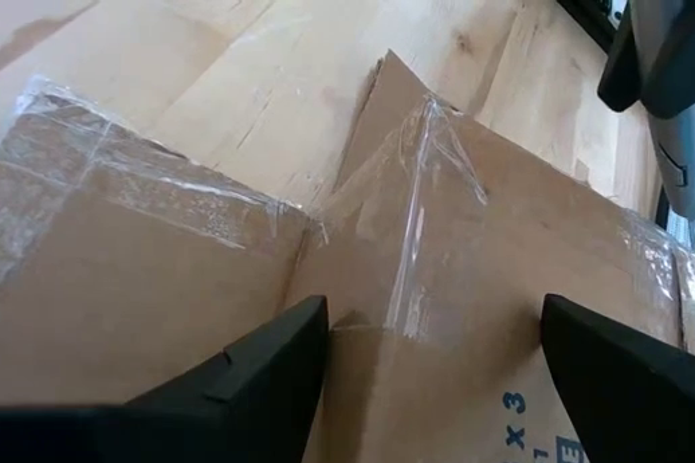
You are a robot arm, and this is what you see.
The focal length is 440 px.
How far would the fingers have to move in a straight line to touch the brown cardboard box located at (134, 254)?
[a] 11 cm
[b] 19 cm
a
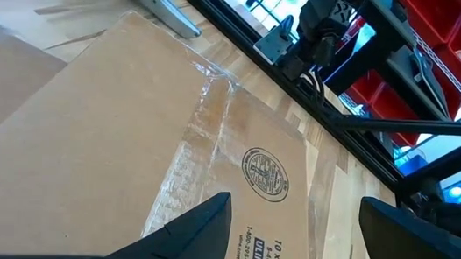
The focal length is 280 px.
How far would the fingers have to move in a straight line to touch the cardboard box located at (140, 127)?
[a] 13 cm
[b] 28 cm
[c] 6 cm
a
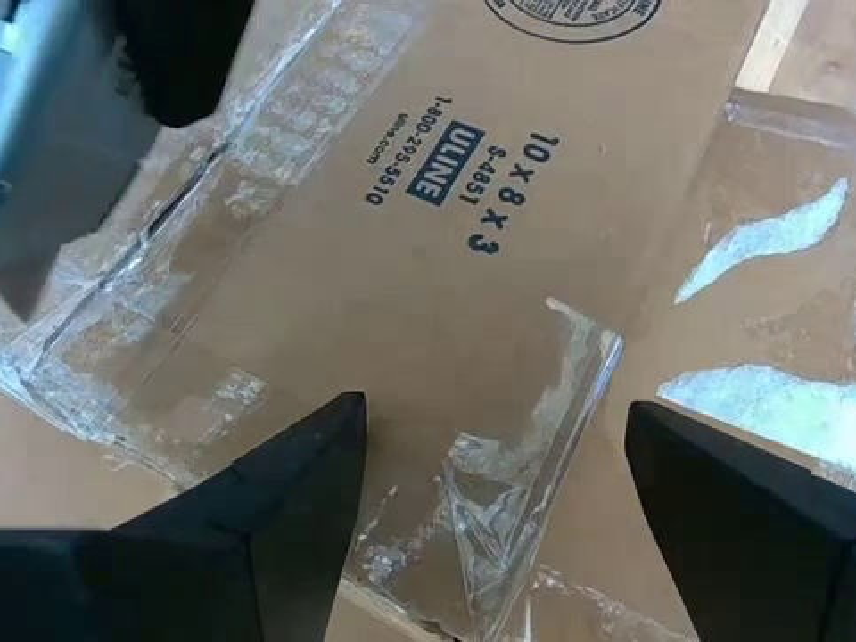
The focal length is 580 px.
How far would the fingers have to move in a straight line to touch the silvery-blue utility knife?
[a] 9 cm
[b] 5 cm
a
